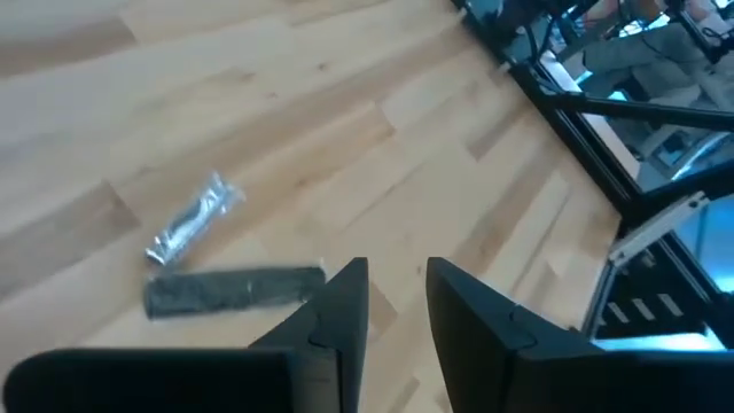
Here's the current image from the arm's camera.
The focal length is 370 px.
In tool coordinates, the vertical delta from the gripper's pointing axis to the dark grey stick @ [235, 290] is 9.0 cm down.
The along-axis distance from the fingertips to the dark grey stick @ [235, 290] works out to 13.4 cm.
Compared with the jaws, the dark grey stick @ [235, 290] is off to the left.
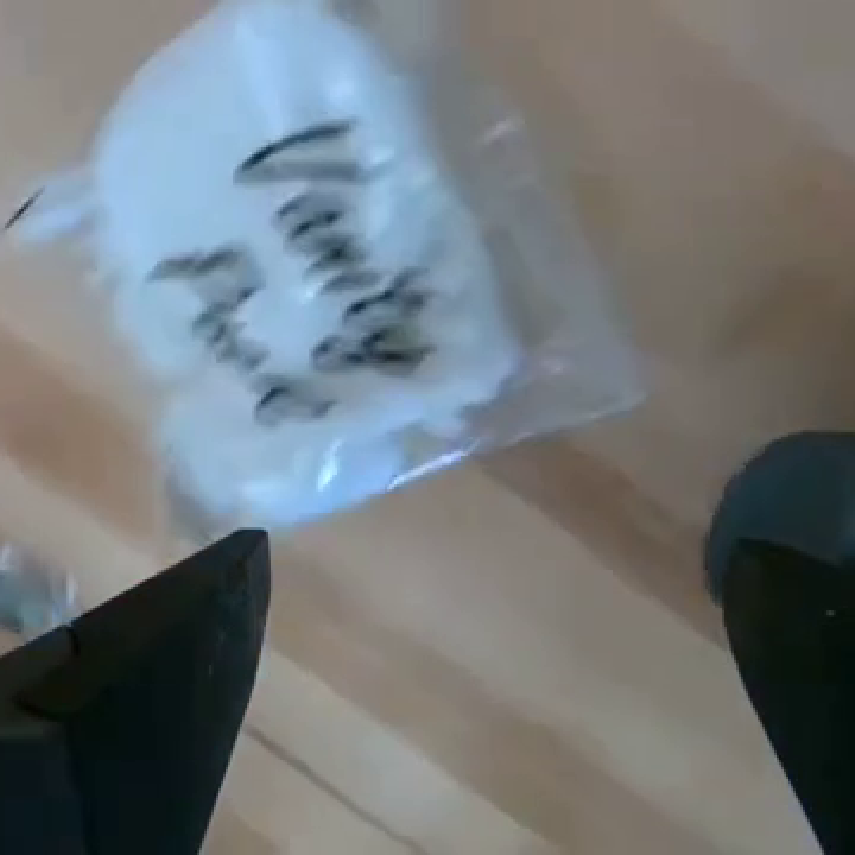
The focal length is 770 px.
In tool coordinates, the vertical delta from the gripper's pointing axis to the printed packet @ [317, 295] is 3.2 cm up.
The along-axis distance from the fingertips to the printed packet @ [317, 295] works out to 2.9 cm.
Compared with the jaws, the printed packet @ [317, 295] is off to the left.
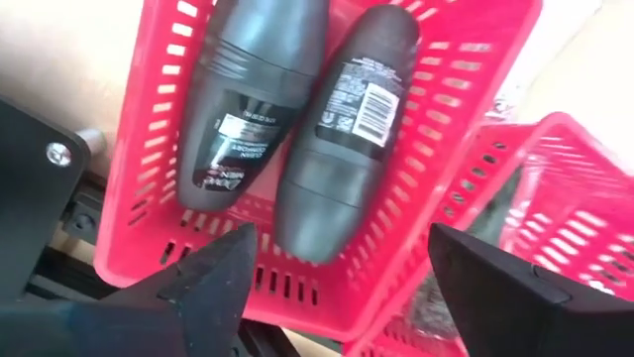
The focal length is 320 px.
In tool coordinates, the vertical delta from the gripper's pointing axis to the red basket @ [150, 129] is 3.4 cm up.
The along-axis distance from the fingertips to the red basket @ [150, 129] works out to 1.7 cm.
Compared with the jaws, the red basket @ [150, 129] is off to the left.
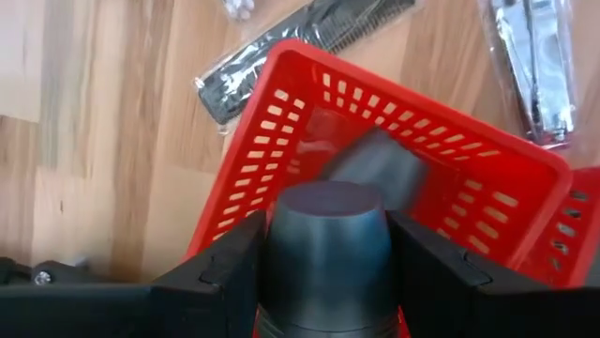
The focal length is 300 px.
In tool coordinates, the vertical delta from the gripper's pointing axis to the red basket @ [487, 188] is 0.3 cm up.
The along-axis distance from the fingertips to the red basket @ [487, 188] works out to 2.7 cm.
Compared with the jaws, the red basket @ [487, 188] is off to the right.
